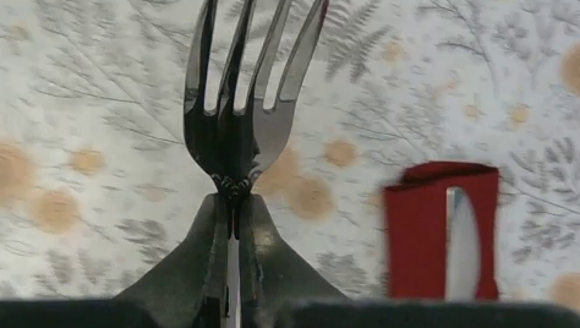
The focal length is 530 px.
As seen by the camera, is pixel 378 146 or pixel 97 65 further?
pixel 378 146

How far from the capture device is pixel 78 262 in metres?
0.336

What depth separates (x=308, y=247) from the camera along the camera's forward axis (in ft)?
1.256

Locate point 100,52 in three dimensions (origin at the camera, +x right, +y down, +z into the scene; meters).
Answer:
(-0.121, -0.071, 0.324)

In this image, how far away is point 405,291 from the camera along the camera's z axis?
1.280 feet

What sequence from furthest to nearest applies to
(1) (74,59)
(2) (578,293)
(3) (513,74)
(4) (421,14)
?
(2) (578,293)
(3) (513,74)
(4) (421,14)
(1) (74,59)

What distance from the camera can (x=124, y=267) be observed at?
0.346 m

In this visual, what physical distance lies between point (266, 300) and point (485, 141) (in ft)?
1.218

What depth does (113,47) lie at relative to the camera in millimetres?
326

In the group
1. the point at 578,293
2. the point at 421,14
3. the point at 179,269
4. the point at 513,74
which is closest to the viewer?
the point at 179,269

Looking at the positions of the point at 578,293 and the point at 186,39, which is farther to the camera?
the point at 578,293

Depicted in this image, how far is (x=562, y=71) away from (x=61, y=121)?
1.222 feet

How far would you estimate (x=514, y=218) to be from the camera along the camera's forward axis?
0.431m

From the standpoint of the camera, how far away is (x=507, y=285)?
0.436 meters

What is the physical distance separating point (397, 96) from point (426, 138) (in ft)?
0.130

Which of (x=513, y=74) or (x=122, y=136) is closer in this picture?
(x=122, y=136)

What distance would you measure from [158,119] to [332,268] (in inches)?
6.45

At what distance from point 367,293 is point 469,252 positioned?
3.11 inches

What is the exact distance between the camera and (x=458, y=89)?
0.402 metres

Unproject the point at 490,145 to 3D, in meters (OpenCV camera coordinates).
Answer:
(0.150, -0.015, 0.416)

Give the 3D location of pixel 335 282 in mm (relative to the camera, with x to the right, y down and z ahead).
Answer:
(32, 85, 393)

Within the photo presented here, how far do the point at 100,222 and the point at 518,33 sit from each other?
33.3cm

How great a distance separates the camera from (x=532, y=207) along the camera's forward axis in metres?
0.434
